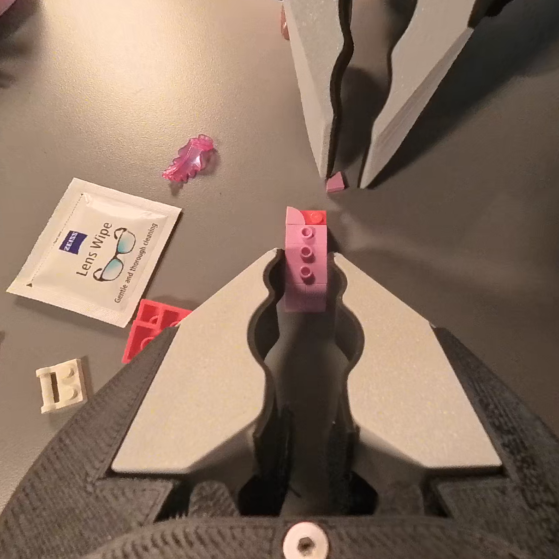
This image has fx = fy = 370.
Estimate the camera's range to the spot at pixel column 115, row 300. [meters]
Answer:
0.153 m
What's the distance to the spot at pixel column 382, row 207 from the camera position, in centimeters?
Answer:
16.1 cm
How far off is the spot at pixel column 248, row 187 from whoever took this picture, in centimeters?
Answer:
16.8 cm
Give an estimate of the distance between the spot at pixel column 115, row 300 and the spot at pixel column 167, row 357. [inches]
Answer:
3.0 in
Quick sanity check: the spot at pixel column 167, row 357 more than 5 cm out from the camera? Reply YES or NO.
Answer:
YES
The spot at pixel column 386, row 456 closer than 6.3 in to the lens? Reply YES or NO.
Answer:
YES
